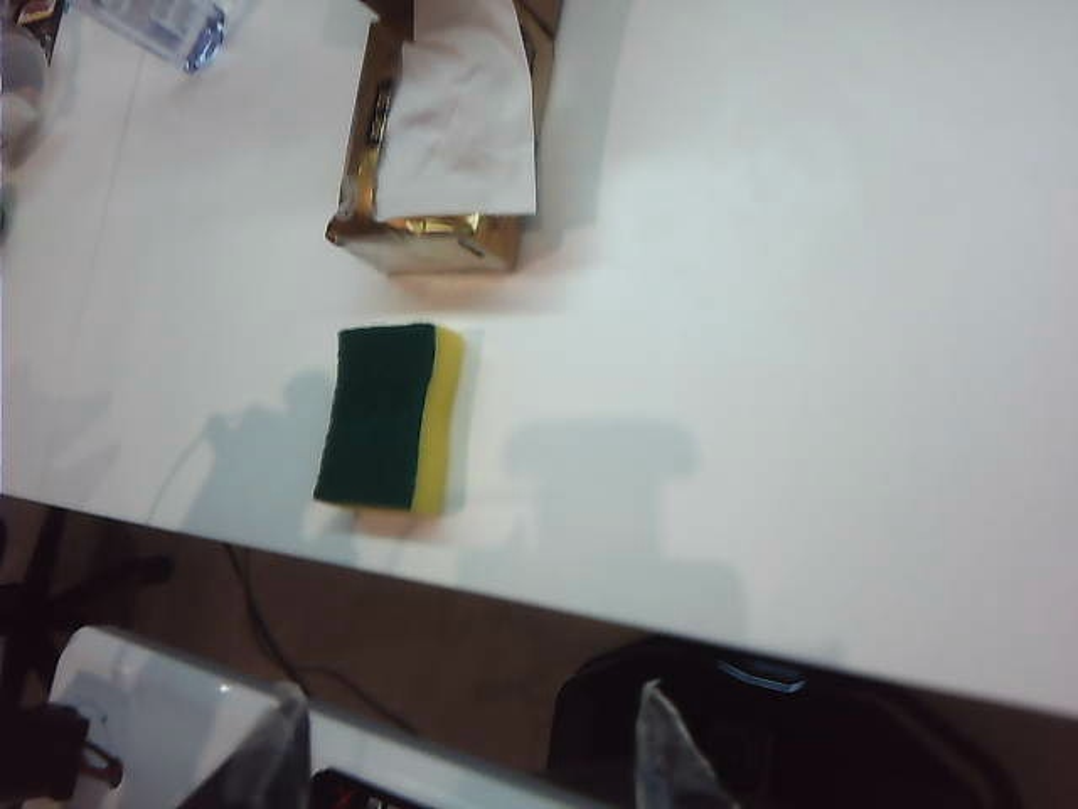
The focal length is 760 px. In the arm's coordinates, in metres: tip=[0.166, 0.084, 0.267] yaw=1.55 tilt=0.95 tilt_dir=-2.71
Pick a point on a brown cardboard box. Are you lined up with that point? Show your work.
Brown cardboard box: pixel (477, 243)
Spot straight below the gripper: (863, 649)
Offset right in the image ≈ -0.161 m
Offset up in the image ≈ 0.192 m
Image right, in the arm's axes = (cos(yaw), sin(yaw)) = (cos(1.55), sin(1.55)) = (0.021, 1.000)
Image up, in the arm's axes = (-sin(yaw), cos(yaw)) = (-1.000, 0.021)
Move = offset right · image right + offset up · image up = -0.161 · (0.021, 1.000) + 0.192 · (-1.000, 0.021) = (-0.195, -0.157) m
Goal = tip + move = (0.166, 0.084) + (-0.195, -0.157) = (-0.029, -0.073) m
Distance to move = √((-0.195)² + (-0.157)²) = 0.250 m
Lined up (within 0.02 m)? 0.250 ≥ 0.02, so no
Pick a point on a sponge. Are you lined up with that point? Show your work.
Sponge: pixel (398, 371)
Spot straight below the gripper: (863, 649)
Offset right in the image ≈ -0.221 m
Offset up in the image ≈ 0.135 m
Image right, in the arm's axes = (cos(yaw), sin(yaw)) = (cos(1.55), sin(1.55)) = (0.021, 1.000)
Image up, in the arm's axes = (-sin(yaw), cos(yaw)) = (-1.000, 0.021)
Move = offset right · image right + offset up · image up = -0.221 · (0.021, 1.000) + 0.135 · (-1.000, 0.021) = (-0.140, -0.218) m
Goal = tip + move = (0.166, 0.084) + (-0.140, -0.218) = (0.026, -0.134) m
Distance to move = √((-0.140)² + (-0.218)²) = 0.259 m
Lined up (within 0.02 m)? 0.259 ≥ 0.02, so no
